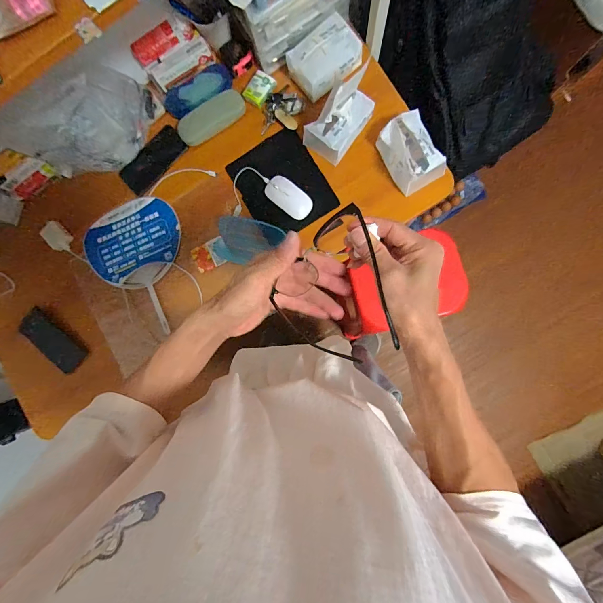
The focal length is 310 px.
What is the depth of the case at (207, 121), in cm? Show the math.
Edge pixels: (181, 138), (243, 98)
True size ~ 16.3 cm
Size in the image = sqrt((243 - 181)**2 + (138 - 98)**2) = 74 px
Distance from the camera = focal length * true size / size in the image = 310 * 16.3 / 74 = 68.3 cm
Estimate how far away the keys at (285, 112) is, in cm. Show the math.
Edge pixels: (264, 107), (303, 107)
True size ~ 8.7 cm
Size in the image = 303 - 264 = 39 px
Distance from the camera = focal length * true size / size in the image = 310 * 8.7 / 39 = 69.2 cm
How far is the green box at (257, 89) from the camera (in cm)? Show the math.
Edge pixels: (268, 74), (249, 103)
True size ~ 7.4 cm
Size in the image = sqrt((268 - 249)**2 + (103 - 74)**2) = 35 px
Distance from the camera = focal length * true size / size in the image = 310 * 7.4 / 35 = 65.5 cm
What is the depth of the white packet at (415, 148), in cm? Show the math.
Edge pixels: (390, 120), (428, 184)
True size ~ 15.1 cm
Size in the image = sqrt((428 - 390)**2 + (184 - 120)**2) = 74 px
Distance from the camera = focal length * true size / size in the image = 310 * 15.1 / 74 = 63.3 cm
